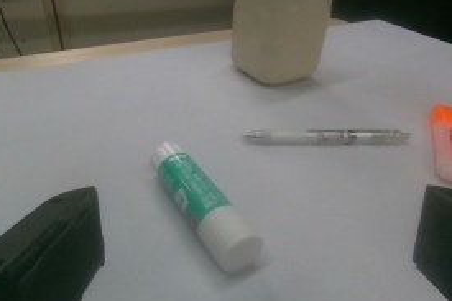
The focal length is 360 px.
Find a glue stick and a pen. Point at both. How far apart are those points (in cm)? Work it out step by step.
Glue stick: pixel (232, 240), depth ~ 17.8 cm
Pen: pixel (329, 137), depth ~ 29.6 cm
Gap in the image plane ~ 10.6 cm
Depth gap = 29.6 - 17.8 = 11.8 cm
Total distance = sqrt(gap in the image plane**2 + depth gap**2) = sqrt(10.6**2 + 11.8**2) = 15.9 cm
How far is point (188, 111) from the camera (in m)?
0.326
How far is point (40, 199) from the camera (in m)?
0.223
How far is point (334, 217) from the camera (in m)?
0.231
